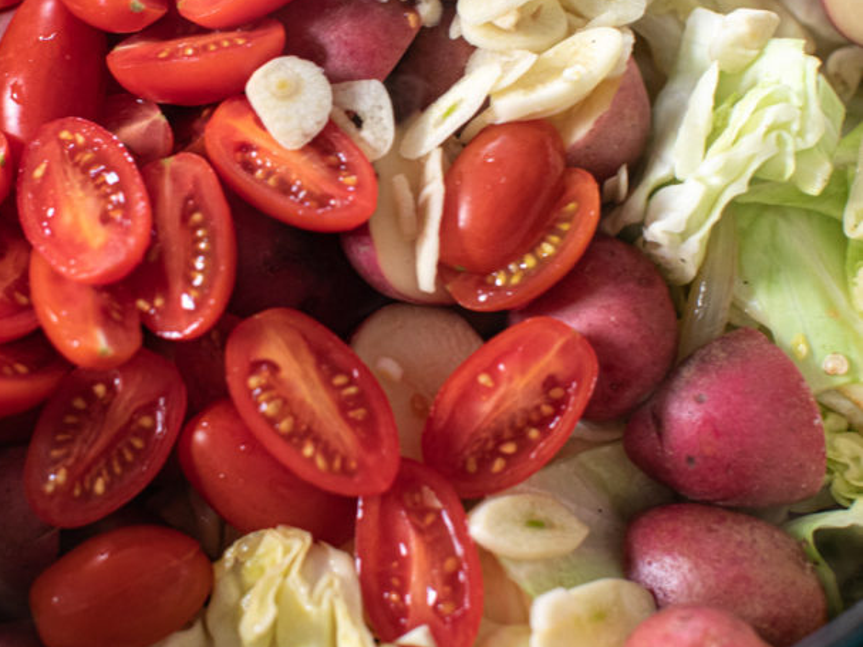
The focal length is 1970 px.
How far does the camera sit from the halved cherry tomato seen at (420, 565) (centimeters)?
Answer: 33.1
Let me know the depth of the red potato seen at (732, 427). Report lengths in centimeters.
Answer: 34.6
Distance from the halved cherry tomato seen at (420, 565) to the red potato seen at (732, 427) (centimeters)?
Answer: 6.2
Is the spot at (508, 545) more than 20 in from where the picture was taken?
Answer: Nope
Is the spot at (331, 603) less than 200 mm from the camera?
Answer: Nope
